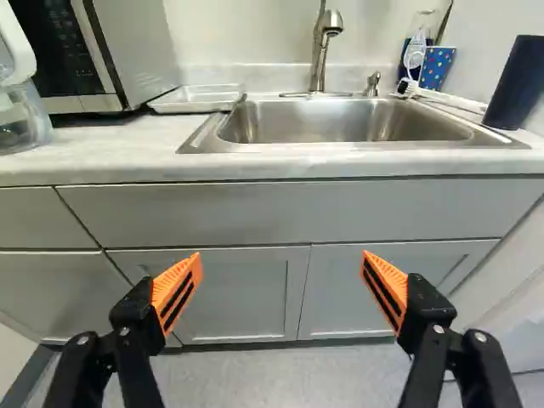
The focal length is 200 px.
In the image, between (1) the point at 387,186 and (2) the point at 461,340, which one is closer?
(2) the point at 461,340

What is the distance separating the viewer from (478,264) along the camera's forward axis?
0.52 meters

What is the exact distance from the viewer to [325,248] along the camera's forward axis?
450 mm

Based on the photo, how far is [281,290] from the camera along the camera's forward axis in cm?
54.8

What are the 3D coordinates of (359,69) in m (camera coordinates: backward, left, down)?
(-0.747, -0.293, -0.530)

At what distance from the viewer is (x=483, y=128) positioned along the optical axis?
0.42 meters

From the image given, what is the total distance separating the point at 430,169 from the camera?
13.37 inches

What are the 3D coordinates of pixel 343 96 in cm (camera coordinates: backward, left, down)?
(-70.6, -22.2, -40.3)

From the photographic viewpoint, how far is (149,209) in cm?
36.6

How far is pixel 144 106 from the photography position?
21.21 inches

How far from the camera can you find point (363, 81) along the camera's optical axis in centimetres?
76.8

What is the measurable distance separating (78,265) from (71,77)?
40.3cm

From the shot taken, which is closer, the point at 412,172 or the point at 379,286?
the point at 379,286

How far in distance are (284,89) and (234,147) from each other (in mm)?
555

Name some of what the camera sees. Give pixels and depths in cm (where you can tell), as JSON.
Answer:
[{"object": "cabinets", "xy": [233, 288], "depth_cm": 53.4}, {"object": "countertop", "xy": [110, 153], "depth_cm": 34.5}, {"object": "blue patterned cup", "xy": [437, 69], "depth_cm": 61.8}, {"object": "sink", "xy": [331, 121], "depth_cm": 72.1}, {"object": "white tray", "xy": [197, 99]}]

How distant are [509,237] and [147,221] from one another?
78.7 centimetres

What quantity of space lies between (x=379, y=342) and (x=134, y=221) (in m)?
0.98

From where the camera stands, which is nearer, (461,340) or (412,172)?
(461,340)
